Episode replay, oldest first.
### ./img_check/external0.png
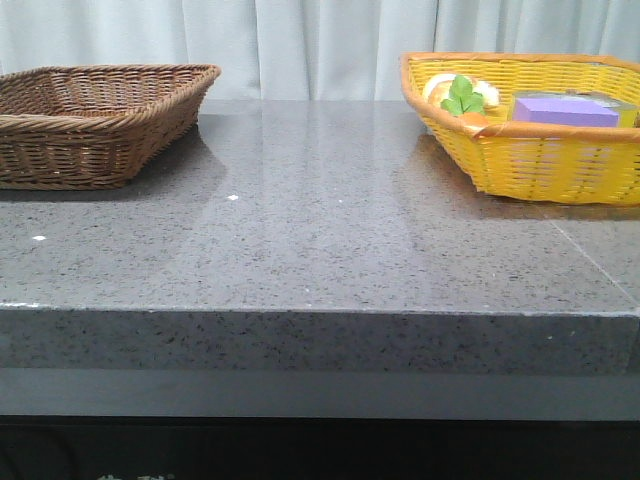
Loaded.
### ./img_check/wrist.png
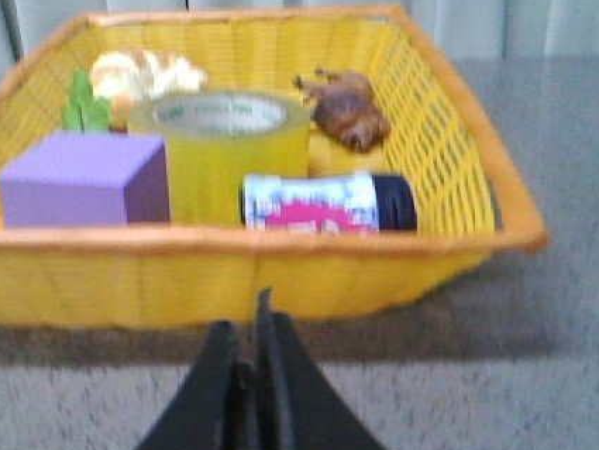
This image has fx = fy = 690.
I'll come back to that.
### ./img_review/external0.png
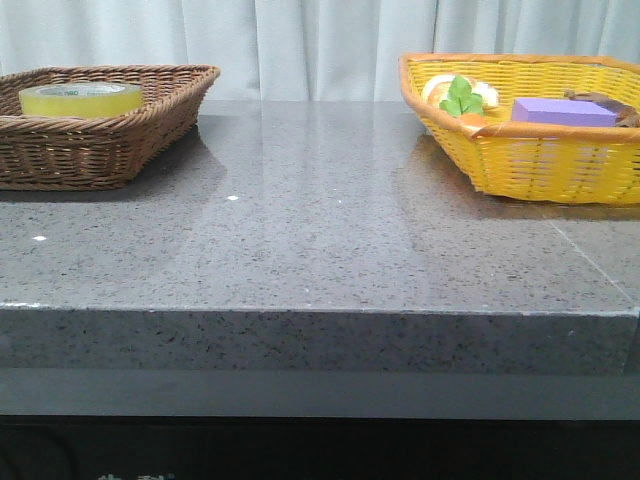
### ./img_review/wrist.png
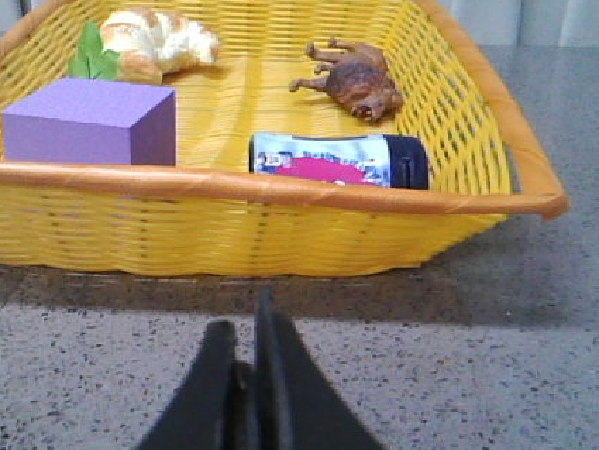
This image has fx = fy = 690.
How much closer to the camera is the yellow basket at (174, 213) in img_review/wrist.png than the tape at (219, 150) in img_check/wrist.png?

109 millimetres

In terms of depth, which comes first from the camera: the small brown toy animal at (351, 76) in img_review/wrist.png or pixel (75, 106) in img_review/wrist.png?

pixel (75, 106) in img_review/wrist.png

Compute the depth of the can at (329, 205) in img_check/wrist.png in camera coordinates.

approx. 314 millimetres

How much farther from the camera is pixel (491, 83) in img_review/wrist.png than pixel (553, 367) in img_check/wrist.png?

64 millimetres

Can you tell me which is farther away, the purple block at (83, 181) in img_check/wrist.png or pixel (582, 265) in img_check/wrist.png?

pixel (582, 265) in img_check/wrist.png

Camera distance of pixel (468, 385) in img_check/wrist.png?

approx. 283 millimetres

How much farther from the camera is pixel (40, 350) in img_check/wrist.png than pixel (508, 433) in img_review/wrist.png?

65 millimetres

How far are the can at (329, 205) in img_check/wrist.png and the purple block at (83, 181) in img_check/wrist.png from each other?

approx. 109 millimetres

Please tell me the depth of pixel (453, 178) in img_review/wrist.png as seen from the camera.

approx. 334 millimetres

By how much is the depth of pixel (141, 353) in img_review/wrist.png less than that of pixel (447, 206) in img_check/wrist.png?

76 millimetres

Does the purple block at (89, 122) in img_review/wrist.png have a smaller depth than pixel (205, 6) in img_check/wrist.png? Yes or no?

yes

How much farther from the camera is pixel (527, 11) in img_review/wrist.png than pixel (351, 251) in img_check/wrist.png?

486 millimetres

